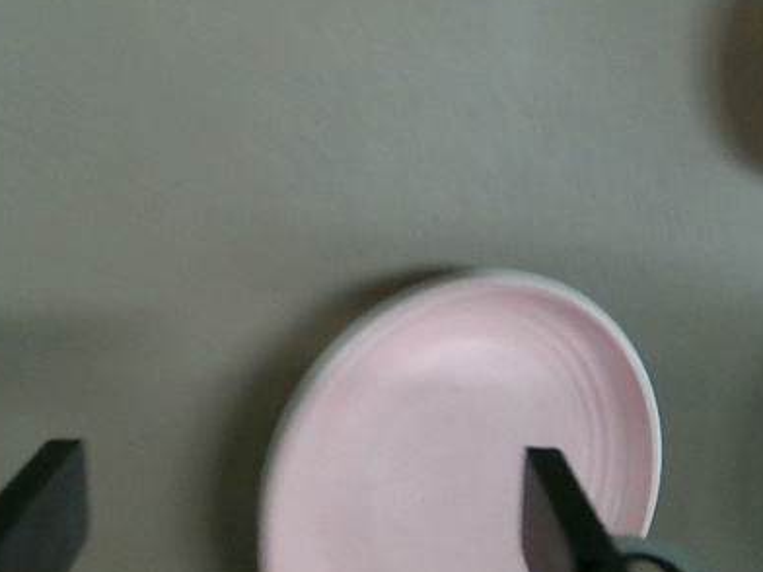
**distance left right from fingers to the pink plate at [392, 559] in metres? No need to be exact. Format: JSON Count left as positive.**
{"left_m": -0.03}

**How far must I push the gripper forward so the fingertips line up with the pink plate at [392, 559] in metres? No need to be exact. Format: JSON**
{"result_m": 0.16}

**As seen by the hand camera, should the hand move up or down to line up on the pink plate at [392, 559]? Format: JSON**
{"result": "down"}

